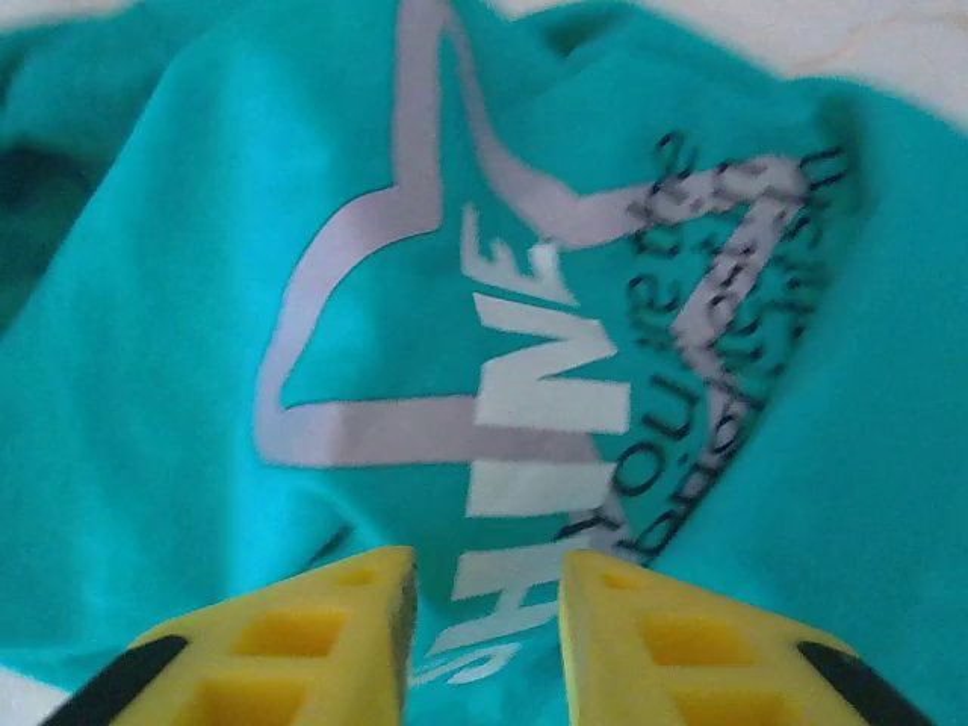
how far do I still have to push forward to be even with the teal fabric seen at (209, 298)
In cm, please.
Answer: 5.0 centimeters
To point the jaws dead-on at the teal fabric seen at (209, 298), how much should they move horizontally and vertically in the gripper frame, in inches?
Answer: left: 2.4 inches, up: 1.1 inches
